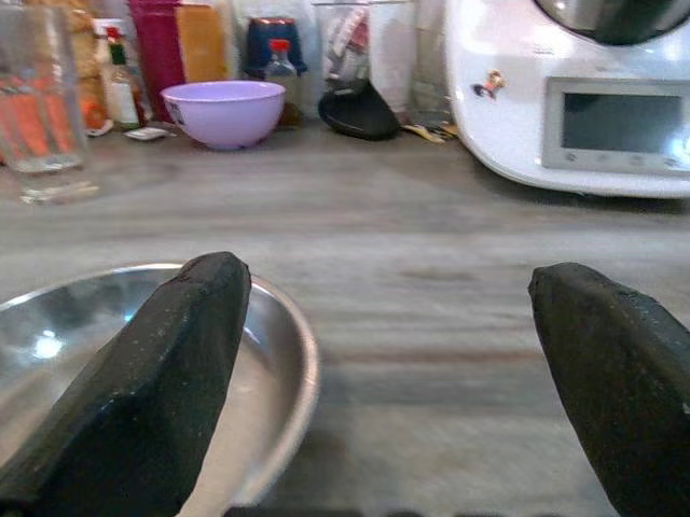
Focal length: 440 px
Prompt: Give me the depth of the spot at pixel (x=339, y=26).
Response: about 22in

Prompt: From this vantage point, how far off is the spot at pixel (x=654, y=214)?
Response: about 14in

Prompt: Depth of the spot at pixel (x=510, y=407) minus depth of the spot at pixel (x=160, y=458)?
Response: about 5in

Prompt: Between the spot at pixel (x=654, y=214) and the spot at pixel (x=343, y=485), what's the distance?
Response: about 13in

Prompt: what is distance of the spot at pixel (x=343, y=485) to the camera
Response: about 6in

Prompt: distance from the spot at pixel (x=160, y=458) to the spot at pixel (x=510, y=407)?
Response: about 6in

